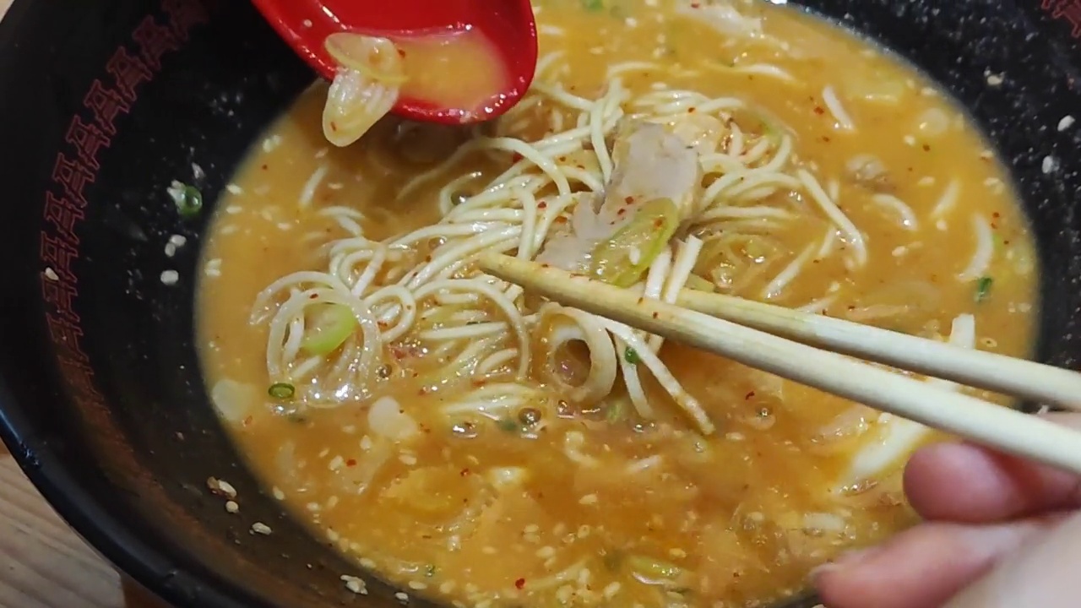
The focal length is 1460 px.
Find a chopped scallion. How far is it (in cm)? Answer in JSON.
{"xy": [636, 243], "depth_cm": 25.4}
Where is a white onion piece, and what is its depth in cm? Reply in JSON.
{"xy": [360, 85], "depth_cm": 27.0}
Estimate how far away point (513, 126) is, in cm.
29.2
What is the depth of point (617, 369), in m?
0.25
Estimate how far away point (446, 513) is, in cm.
23.5
